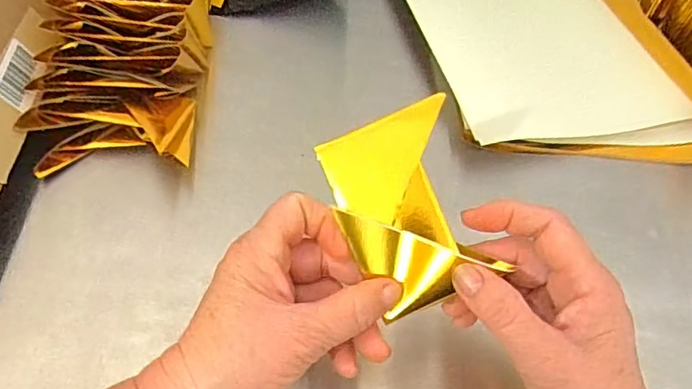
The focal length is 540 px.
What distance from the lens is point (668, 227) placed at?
41.1 cm

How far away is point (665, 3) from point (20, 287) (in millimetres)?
615

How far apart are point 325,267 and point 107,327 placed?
138 mm

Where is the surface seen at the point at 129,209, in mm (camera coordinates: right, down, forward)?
(-149, 10, 370)

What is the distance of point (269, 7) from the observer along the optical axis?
0.503 m

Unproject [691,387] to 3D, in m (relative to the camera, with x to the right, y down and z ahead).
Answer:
(0.216, 0.121, 0.336)

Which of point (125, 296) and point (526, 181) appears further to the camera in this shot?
point (526, 181)

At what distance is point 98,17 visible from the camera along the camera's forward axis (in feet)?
1.323

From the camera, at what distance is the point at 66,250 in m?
0.345

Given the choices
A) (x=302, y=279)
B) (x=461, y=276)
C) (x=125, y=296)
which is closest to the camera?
(x=461, y=276)

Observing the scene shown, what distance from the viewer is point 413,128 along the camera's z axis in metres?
0.287

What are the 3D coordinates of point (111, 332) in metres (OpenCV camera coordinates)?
(-0.138, 0.082, 0.317)

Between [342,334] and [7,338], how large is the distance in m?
0.203

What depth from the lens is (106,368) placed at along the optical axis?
0.303m

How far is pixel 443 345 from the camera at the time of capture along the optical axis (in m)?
0.390

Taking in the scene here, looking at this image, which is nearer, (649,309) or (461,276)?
(461,276)

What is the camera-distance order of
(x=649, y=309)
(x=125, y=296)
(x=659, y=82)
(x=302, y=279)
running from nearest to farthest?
1. (x=302, y=279)
2. (x=125, y=296)
3. (x=649, y=309)
4. (x=659, y=82)

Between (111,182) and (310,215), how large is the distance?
0.579ft

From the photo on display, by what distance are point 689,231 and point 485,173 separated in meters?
0.159

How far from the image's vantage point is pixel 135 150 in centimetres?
39.2

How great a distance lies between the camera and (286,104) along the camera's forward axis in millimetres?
437

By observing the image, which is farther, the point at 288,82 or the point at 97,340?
the point at 288,82

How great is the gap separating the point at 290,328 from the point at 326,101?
0.245 metres
